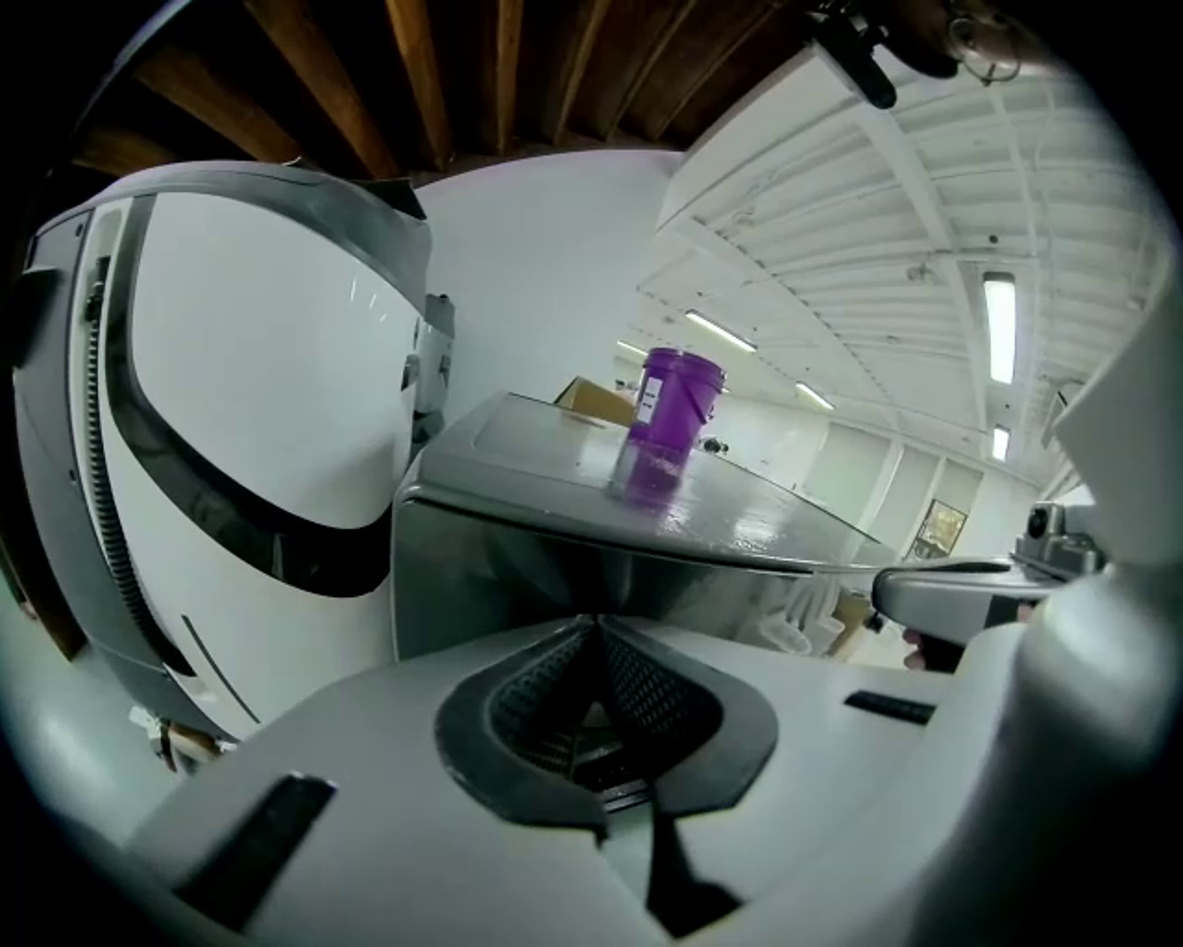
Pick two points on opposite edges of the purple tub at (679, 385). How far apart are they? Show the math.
Physical size ≈ 13.8 cm
Edges: (640, 392), (710, 408)
Size in pixels = √((710 - 640)² + (408 - 392)²) = 72 px
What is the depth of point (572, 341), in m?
1.397
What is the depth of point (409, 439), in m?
0.498
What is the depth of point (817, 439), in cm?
466.6
